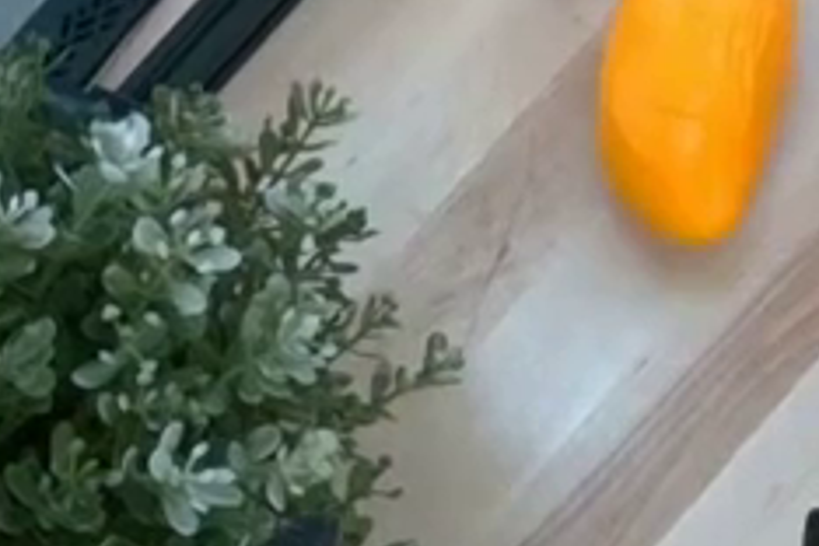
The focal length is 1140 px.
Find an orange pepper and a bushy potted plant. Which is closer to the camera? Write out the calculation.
Orange pepper: at (701, 47), depth ≈ 34.3 cm
Bushy potted plant: at (15, 372), depth ≈ 19.8 cm
Comparison: 19.8 < 34.3
Closer to the camera: bushy potted plant
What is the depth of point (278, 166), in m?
0.266
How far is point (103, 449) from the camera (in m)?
0.216
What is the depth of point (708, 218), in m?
0.342
